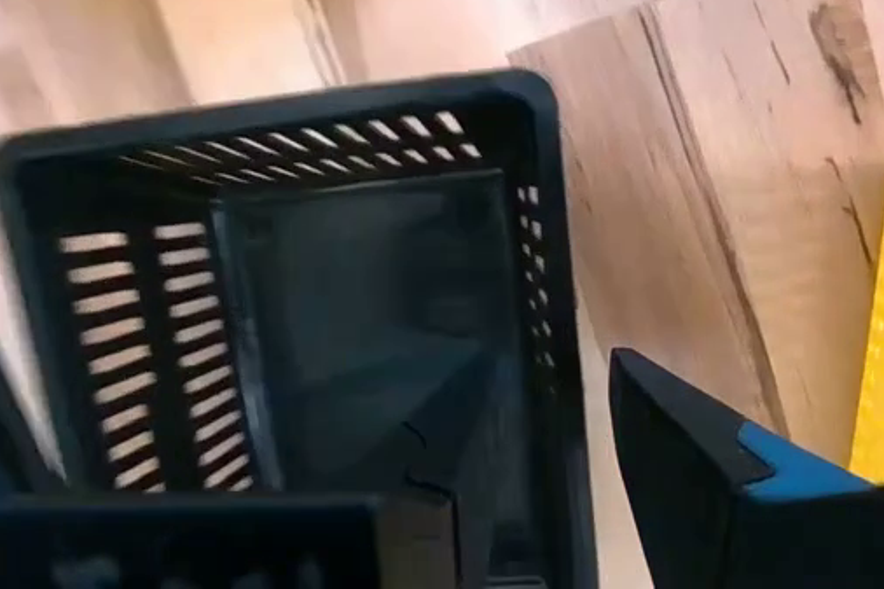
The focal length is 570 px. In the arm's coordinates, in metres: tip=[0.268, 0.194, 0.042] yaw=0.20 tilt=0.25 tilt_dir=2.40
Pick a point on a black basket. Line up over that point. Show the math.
Black basket: at (292, 254)
Spot straight below the gripper: (559, 364)
Error right in the image: about -0.077 m
Error up in the image: about 0.016 m
Image right, in the arm's axes = (cos(yaw), sin(yaw)) = (cos(0.20), sin(0.20)) = (0.980, 0.199)
Image up, in the arm's axes = (-sin(yaw), cos(yaw)) = (-0.199, 0.980)
Move = error right * image right + error up * image up = -0.077 * (0.980, 0.199) + 0.016 * (-0.199, 0.980) = (-0.079, 0.000) m
Goal = tip + move = (0.268, 0.194) + (-0.079, 0.000) = (0.189, 0.194) m
Length of the move = sqrt((-0.079)^2 + 0.000^2) = 0.079 m
Lined up before the move (within 0.02 m)? 0.079 >= 0.02, so no
